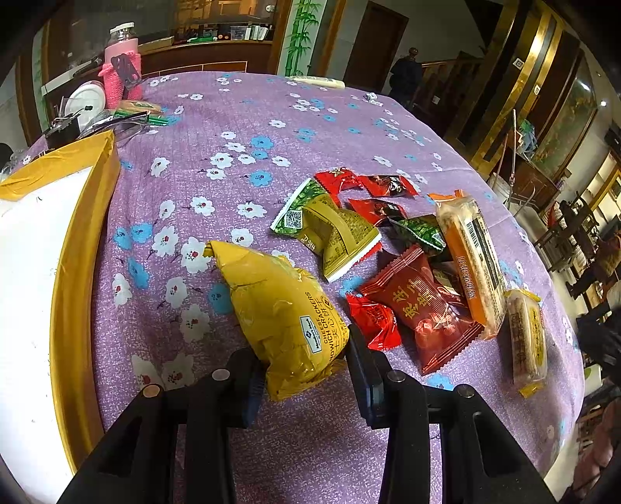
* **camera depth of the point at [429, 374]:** 12.9 cm.
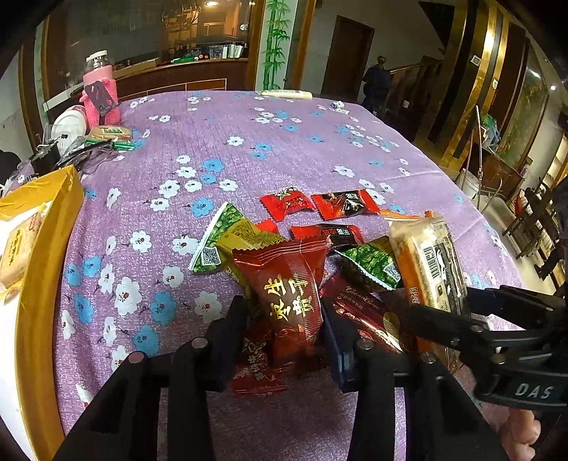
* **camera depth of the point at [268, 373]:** 9.3 cm.
